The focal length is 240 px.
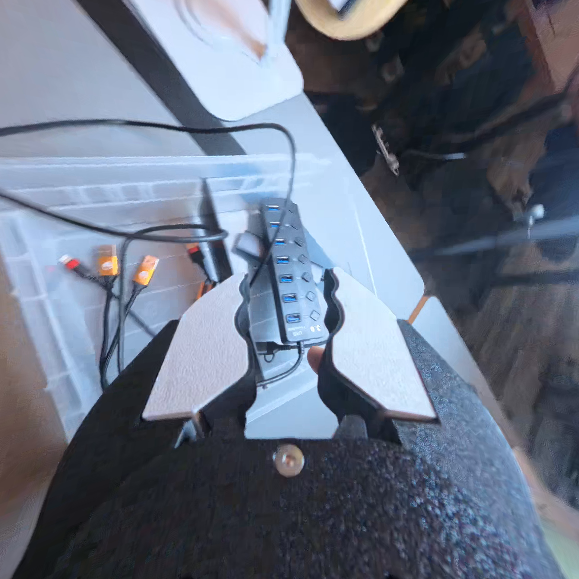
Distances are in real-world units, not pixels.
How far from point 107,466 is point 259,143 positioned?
14.22 inches

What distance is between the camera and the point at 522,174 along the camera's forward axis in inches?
90.76

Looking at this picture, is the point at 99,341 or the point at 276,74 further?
the point at 276,74

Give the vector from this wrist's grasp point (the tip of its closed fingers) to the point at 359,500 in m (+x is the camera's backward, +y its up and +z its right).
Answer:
(0.100, -0.047, 0.013)

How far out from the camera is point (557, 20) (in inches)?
35.45

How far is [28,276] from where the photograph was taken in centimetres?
18.1

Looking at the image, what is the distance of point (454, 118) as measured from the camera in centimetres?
147.4

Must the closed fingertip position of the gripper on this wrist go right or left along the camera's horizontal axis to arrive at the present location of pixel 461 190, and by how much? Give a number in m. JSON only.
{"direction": "right", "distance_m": 1.290}

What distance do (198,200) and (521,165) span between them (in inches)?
129.05

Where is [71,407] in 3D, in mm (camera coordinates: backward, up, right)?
(-188, -91, -169)

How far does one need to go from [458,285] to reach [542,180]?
0.77m

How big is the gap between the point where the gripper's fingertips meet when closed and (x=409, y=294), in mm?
369

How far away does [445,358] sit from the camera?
472mm

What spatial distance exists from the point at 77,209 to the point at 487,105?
1986 mm

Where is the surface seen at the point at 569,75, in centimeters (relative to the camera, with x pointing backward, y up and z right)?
(-93.1, 82.1, 107.2)

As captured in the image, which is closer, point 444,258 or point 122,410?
point 122,410

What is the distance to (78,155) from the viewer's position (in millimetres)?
238

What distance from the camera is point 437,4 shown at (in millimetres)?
1483

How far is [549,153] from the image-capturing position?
1094mm

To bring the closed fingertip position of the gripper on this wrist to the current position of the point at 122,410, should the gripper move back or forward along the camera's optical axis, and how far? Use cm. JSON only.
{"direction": "back", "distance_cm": 8.2}

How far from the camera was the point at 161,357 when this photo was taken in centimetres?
7.7

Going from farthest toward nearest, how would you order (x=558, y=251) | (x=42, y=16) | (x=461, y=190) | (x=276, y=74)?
1. (x=461, y=190)
2. (x=558, y=251)
3. (x=276, y=74)
4. (x=42, y=16)

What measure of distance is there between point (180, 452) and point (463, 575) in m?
0.05

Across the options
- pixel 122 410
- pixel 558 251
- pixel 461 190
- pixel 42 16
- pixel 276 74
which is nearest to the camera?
pixel 122 410

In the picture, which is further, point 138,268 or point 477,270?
point 477,270

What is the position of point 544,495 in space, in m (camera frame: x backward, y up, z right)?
(-0.511, -0.433, 0.537)

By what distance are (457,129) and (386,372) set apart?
206.7 cm
